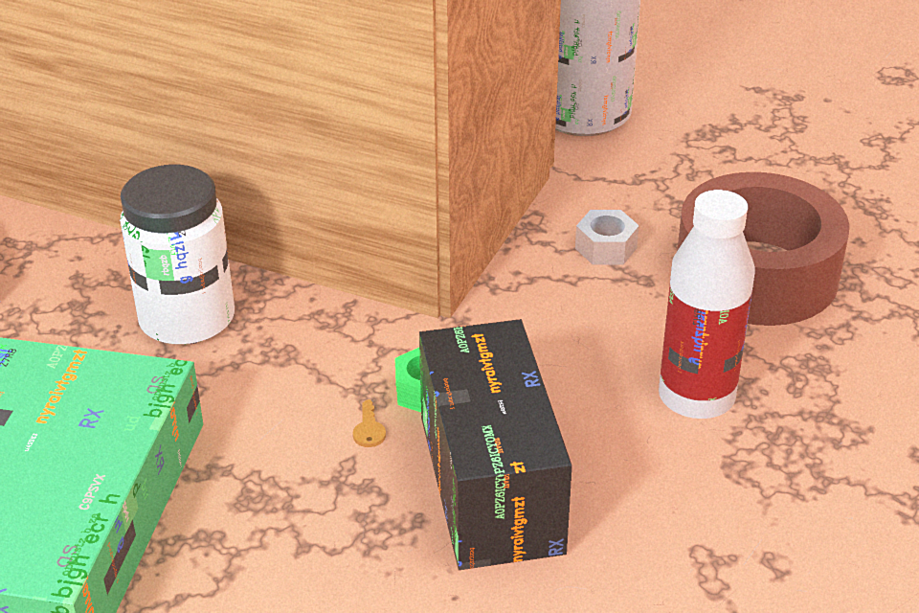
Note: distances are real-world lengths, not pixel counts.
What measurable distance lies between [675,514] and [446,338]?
0.554 feet

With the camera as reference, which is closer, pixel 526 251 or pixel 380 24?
pixel 380 24

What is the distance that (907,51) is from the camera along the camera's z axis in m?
1.299

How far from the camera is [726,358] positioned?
914 mm

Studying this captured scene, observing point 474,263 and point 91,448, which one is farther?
point 474,263

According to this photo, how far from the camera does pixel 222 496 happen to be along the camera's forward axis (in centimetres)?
89.2

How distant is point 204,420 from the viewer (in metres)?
0.942

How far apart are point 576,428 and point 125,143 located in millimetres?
375

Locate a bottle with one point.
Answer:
[707, 309]

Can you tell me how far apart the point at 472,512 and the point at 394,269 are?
0.791 ft

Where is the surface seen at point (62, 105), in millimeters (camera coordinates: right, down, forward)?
(-277, -140, 1050)

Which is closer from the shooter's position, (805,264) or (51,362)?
(51,362)

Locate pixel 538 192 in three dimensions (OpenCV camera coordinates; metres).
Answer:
(0.060, -0.085, 1.134)

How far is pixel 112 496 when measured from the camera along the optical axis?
0.818 metres

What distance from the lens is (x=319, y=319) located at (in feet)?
3.345

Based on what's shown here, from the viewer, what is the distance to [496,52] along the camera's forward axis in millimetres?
969

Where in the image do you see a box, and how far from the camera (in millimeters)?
[494,444], 821 millimeters

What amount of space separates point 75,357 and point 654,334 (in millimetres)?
375

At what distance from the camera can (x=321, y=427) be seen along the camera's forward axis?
937 mm
